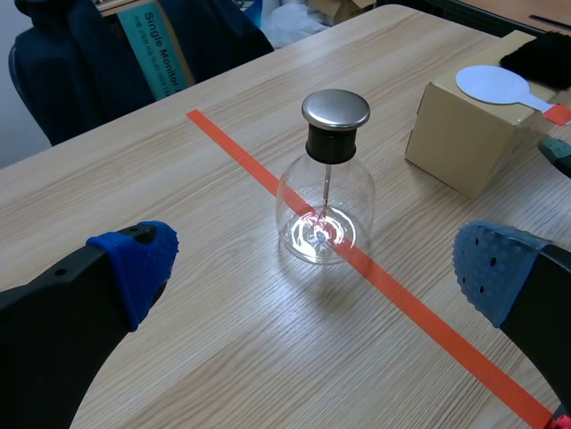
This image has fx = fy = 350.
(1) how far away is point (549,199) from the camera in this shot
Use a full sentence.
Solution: As far as I can tell, point (549,199) is 38.9 cm from the camera.
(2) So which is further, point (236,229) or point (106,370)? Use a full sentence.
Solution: Of point (236,229) and point (106,370), the more distant from the viewpoint is point (236,229).
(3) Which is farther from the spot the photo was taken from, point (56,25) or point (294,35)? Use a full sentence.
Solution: Between point (294,35) and point (56,25), the one that lies farther from the camera is point (294,35).
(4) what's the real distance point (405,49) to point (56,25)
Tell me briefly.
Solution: distance from point (405,49) to point (56,25) is roughly 56.9 cm
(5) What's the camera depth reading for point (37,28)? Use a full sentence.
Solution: Seen from the camera, point (37,28) lies at a depth of 54.4 cm.
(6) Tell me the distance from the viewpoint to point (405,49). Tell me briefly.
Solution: The distance between the lens and point (405,49) is 61.3 cm.
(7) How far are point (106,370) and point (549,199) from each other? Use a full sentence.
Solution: The direct distance between point (106,370) and point (549,199) works out to 48.0 cm.
